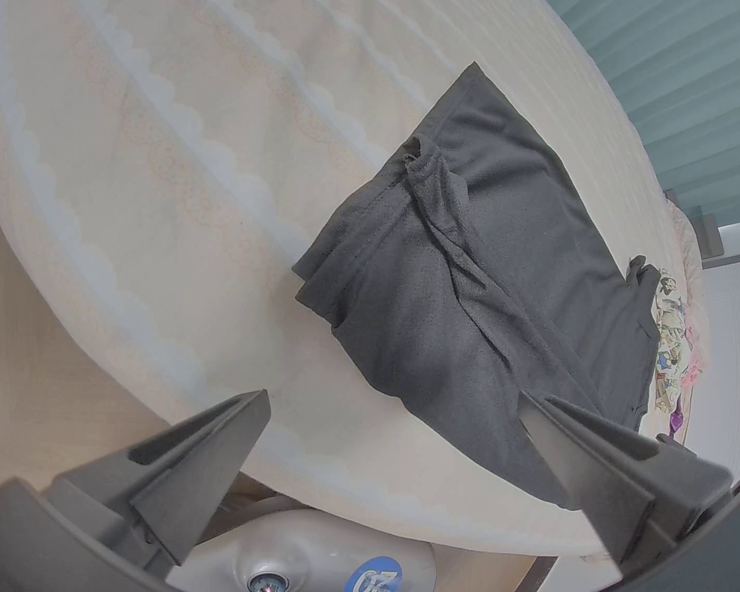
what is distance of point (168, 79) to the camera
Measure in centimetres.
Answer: 10.2 centimetres or so.
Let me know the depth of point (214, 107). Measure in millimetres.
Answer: Looks like 115 millimetres.
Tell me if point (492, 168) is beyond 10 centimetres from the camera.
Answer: Yep.
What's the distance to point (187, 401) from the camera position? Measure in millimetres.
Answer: Roughly 106 millimetres from the viewpoint.
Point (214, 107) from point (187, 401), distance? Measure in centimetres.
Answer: It's about 14.8 centimetres.
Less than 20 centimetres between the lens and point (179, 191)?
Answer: Yep.
